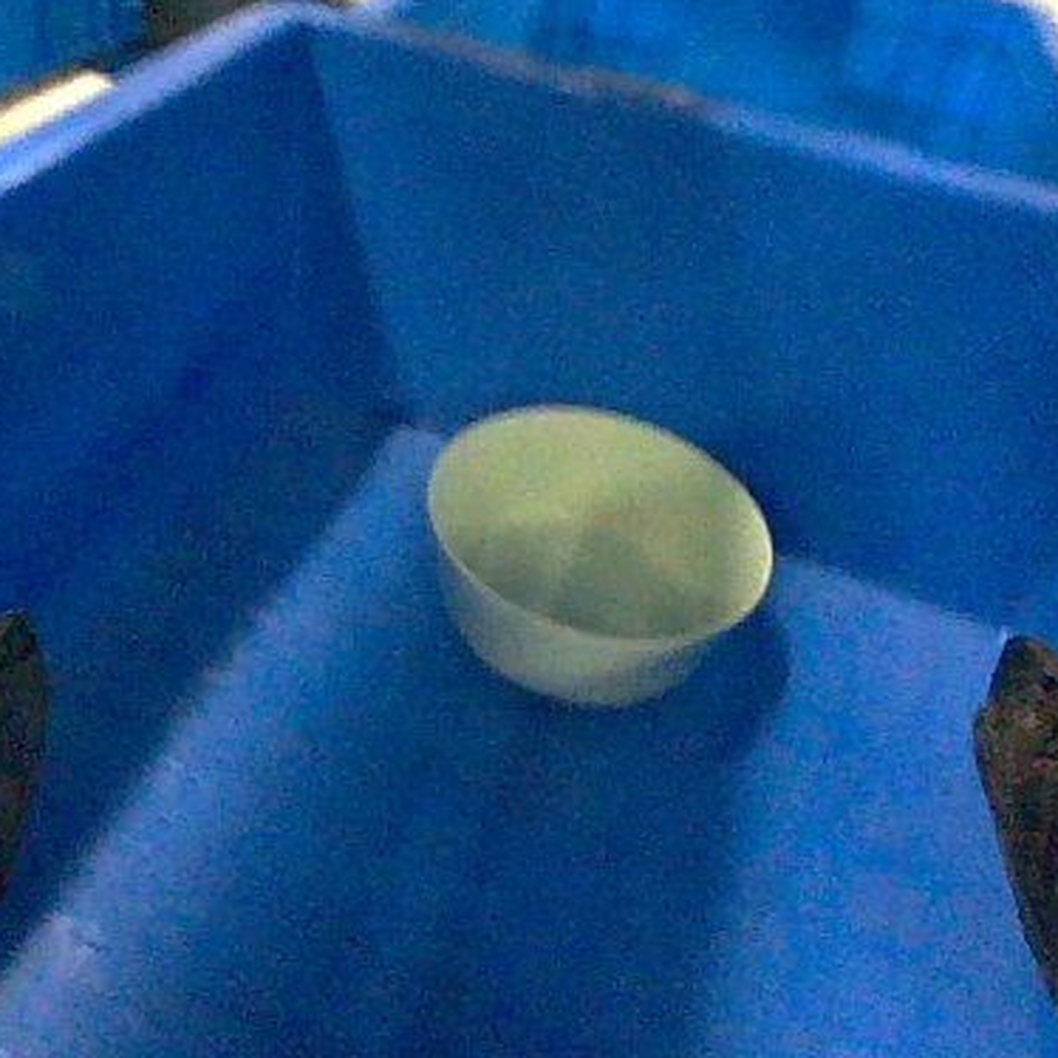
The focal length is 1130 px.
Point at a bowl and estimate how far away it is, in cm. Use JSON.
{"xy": [598, 550], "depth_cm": 44.5}
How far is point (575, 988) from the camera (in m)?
0.306
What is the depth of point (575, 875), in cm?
33.3
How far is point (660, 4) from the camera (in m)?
0.774
